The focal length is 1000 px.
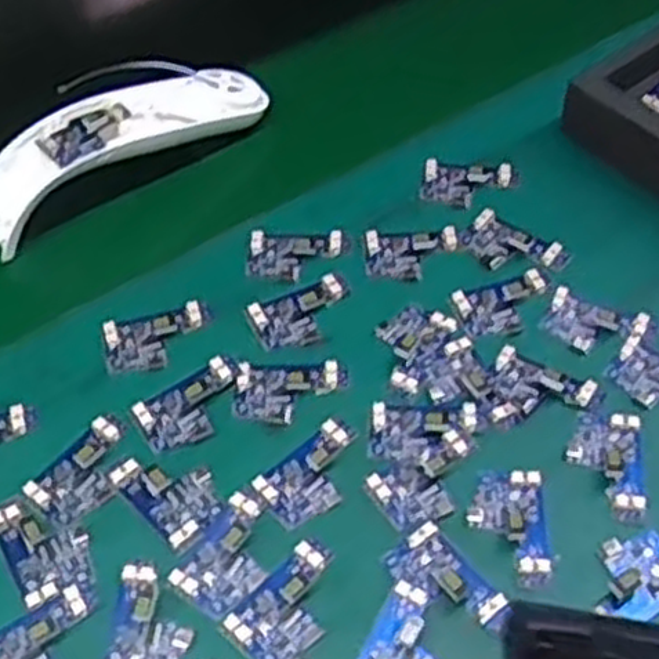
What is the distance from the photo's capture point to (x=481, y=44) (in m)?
0.815

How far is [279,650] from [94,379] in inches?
6.91

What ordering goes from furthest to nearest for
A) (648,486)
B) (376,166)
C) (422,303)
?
1. (376,166)
2. (422,303)
3. (648,486)

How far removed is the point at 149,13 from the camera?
249.8 cm

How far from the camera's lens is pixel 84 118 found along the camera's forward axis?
59.9 centimetres

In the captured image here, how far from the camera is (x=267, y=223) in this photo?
1.933ft

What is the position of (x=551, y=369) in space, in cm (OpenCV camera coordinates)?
(11.6, 2.1, 51.7)

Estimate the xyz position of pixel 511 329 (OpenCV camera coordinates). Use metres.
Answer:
(0.099, 0.000, 0.539)

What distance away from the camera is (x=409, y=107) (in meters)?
0.805

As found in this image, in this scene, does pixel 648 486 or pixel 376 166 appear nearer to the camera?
pixel 648 486

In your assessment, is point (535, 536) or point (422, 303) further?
point (422, 303)

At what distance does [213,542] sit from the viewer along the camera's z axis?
1.504ft

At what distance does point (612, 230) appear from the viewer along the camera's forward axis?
24.00 inches

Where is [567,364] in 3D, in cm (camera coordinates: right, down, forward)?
(12.6, 1.8, 52.4)

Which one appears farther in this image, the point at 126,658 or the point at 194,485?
the point at 194,485

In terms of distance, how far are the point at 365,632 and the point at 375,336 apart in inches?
6.43

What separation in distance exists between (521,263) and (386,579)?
0.212m

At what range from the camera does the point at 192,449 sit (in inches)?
19.32

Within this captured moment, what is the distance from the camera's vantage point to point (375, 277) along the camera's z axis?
0.565 metres

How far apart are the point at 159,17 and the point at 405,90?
176.8cm

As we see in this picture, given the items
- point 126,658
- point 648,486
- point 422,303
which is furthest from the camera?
point 422,303

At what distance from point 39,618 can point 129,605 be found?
0.039m

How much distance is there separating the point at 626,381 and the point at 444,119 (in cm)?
33.4
